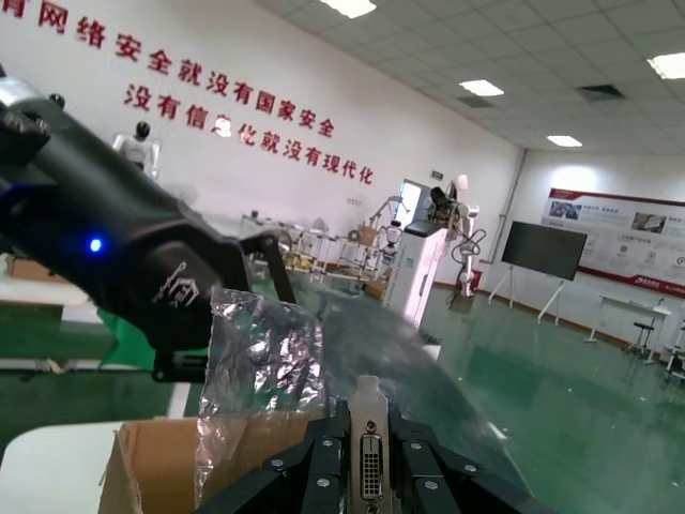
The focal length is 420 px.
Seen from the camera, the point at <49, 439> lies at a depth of 0.61 metres.
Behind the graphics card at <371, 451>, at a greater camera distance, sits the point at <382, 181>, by 6.86 metres.
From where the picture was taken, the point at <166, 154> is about 5.47 metres away.
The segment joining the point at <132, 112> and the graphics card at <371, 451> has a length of 6.04 metres.
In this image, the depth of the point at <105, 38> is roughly 4.88 metres.
